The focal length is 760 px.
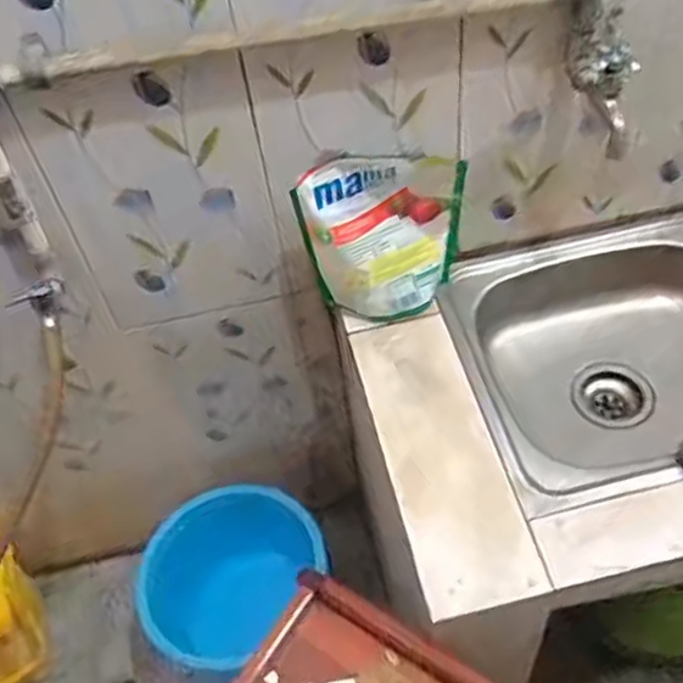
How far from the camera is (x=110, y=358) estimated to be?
44.50 inches

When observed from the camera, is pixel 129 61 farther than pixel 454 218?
No

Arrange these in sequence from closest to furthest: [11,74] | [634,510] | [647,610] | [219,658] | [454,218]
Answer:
[11,74] → [634,510] → [454,218] → [219,658] → [647,610]

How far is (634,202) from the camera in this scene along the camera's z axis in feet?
3.60

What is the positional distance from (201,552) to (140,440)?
213 millimetres

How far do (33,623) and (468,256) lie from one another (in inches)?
40.24

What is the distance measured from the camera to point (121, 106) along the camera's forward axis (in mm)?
823

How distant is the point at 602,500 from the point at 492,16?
1.781ft

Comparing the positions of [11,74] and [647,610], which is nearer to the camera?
[11,74]

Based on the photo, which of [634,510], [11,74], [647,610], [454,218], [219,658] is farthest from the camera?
[647,610]

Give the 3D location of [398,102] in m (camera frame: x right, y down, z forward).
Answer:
(0.067, -0.278, 0.879)

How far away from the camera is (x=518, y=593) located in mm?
776

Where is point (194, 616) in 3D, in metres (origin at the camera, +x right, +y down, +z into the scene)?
(-0.238, 0.445, 1.246)

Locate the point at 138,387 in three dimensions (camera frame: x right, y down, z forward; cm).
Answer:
(-31.5, 7.2, 119.3)

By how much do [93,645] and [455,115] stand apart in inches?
47.40

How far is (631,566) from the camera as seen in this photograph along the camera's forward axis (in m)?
0.81

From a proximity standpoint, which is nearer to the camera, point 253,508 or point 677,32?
point 677,32

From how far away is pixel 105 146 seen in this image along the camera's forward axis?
33.82 inches

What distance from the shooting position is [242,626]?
125.4 centimetres

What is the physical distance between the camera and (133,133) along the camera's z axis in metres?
0.85

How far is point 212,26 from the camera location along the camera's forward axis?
77.4 cm

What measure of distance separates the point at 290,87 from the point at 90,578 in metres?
1.06

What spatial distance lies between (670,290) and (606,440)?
0.788ft
